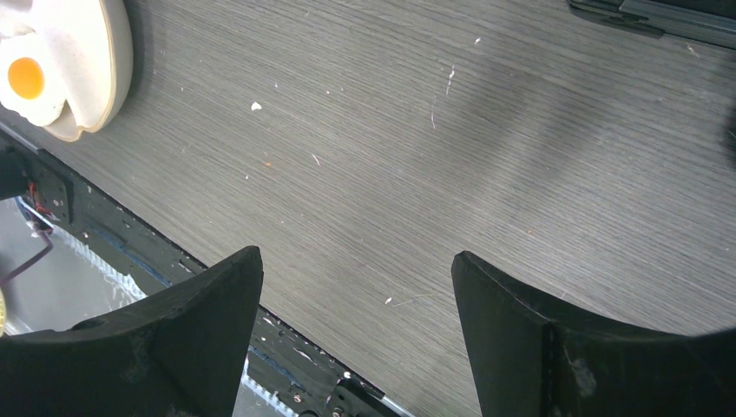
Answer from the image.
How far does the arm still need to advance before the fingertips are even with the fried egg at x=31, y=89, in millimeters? 252 millimeters in the pointing direction.
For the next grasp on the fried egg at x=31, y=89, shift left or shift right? Pretty sure it's left.
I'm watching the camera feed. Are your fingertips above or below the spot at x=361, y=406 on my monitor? The fingertips appear above the spot at x=361, y=406 in the image.
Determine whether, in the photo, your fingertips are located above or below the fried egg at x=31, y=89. In the photo, the fingertips are below the fried egg at x=31, y=89.
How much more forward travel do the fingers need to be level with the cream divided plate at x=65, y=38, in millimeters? It's 254 millimeters.
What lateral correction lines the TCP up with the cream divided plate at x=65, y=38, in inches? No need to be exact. 10 inches to the left or so.
